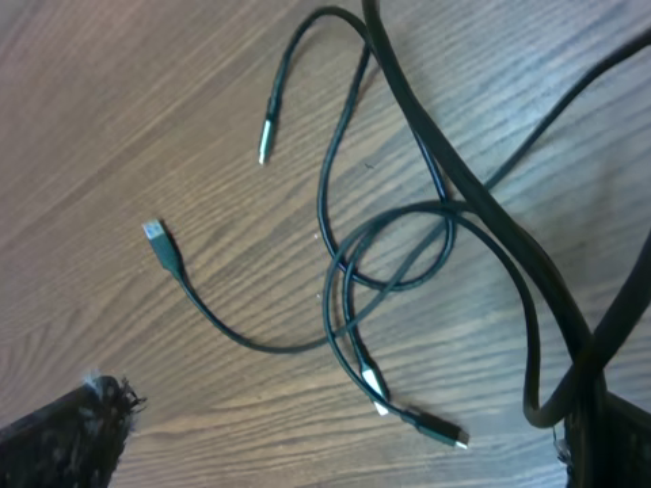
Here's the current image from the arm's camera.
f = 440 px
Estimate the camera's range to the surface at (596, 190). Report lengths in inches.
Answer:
about 8.4 in
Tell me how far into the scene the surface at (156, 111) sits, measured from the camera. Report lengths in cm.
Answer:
about 33.9 cm
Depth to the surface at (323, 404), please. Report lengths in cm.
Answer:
about 29.9 cm
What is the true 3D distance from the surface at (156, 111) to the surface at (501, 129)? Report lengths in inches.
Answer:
about 9.8 in
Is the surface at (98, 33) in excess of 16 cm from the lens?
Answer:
yes
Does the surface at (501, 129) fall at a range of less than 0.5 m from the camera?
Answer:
yes
